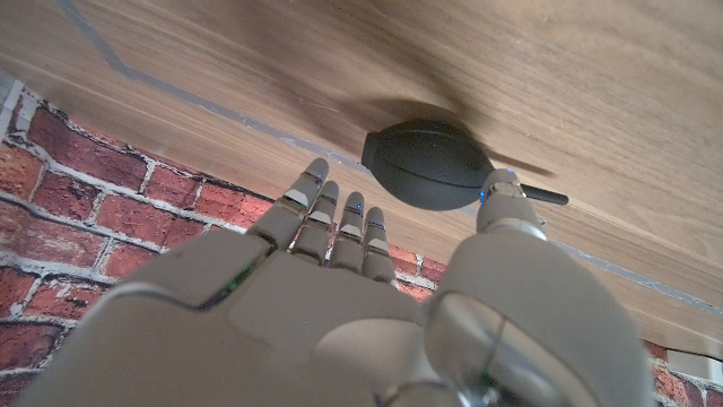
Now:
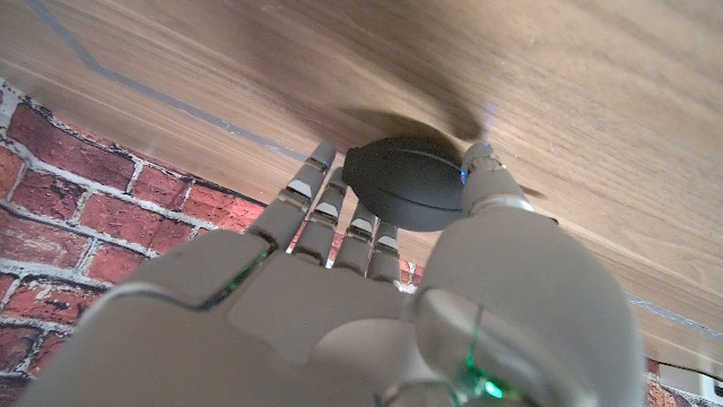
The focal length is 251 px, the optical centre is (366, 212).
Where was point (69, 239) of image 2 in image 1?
[86, 238]
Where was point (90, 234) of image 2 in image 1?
[107, 234]
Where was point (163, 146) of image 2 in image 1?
[176, 145]
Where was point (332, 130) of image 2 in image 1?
[349, 119]
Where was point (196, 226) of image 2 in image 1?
[207, 224]
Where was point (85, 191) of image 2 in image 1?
[100, 192]
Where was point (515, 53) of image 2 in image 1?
[529, 32]
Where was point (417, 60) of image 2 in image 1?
[435, 43]
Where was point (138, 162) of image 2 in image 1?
[150, 162]
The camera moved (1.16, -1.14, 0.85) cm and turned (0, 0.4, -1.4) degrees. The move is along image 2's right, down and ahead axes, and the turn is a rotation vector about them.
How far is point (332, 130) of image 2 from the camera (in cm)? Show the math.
Match in image 1: (349, 119)
Lens distortion: small, but non-square pixels can throw off triangulation
Depth ≈ 18.5 cm
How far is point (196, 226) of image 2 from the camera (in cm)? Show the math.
Match in image 1: (207, 224)
Lens distortion: small
Without the rotation = (207, 224) rotated by (0, -0.4, 1.4) degrees = (204, 220)
Parallax in x = 204 − 196 = 8 px, too small to triangulate
Depth ≈ 45.8 cm
